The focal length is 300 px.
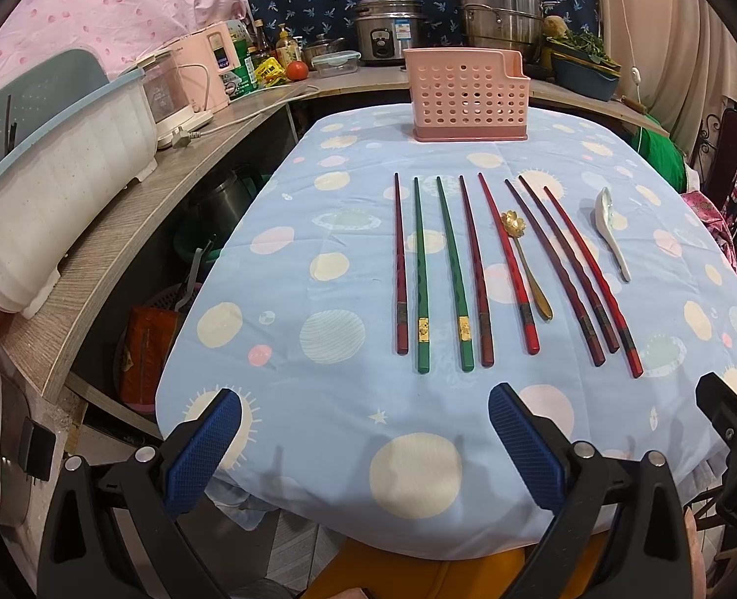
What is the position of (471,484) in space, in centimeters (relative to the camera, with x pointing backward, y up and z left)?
(-14.0, -10.4, -5.8)

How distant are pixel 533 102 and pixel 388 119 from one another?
0.402 metres

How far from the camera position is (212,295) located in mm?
265

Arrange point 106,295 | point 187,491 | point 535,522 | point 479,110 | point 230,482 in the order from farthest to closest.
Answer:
point 479,110
point 106,295
point 230,482
point 535,522
point 187,491

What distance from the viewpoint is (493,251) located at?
24.8 cm

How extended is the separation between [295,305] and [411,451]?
145 mm

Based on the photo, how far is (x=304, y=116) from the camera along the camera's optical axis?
76.6 cm

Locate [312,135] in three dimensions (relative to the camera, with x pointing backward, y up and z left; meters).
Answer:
(-0.503, 0.308, 0.105)

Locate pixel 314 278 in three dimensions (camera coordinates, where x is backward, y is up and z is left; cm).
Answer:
(-25.7, 1.8, 4.6)

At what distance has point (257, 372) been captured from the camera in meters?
0.207

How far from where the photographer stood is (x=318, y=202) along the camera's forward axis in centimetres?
33.5

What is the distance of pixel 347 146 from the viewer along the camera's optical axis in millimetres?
432

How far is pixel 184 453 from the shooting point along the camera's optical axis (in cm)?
6.6

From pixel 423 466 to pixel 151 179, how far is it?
49.5 centimetres

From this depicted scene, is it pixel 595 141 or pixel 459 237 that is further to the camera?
pixel 595 141

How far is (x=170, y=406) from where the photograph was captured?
19.6 cm

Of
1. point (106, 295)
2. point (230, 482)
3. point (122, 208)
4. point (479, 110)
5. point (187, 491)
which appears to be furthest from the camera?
point (479, 110)

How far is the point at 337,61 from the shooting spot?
0.699m

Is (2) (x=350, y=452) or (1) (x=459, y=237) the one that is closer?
(2) (x=350, y=452)

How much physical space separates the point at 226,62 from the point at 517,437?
90.1 centimetres

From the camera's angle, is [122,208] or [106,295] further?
[122,208]

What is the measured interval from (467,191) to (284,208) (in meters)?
0.211

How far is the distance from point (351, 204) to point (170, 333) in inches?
13.84
